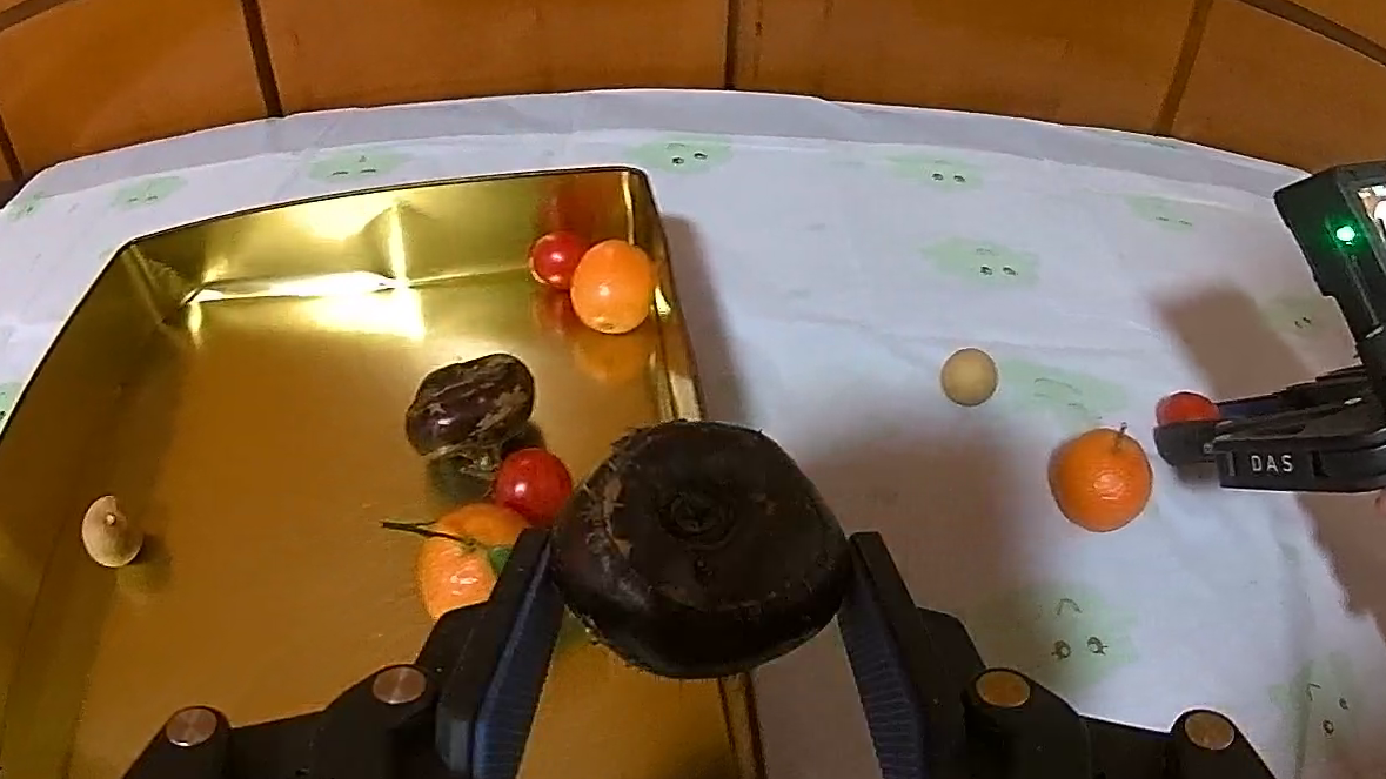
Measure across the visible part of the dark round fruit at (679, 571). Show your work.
True size: about 4.1 cm
Edges: (603, 641), (795, 465)
Apparent size = sqrt((795 - 603)^2 + (641 - 465)^2) = 260 px
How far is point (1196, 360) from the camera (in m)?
0.33
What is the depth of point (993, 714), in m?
0.07
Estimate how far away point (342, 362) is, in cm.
29.2
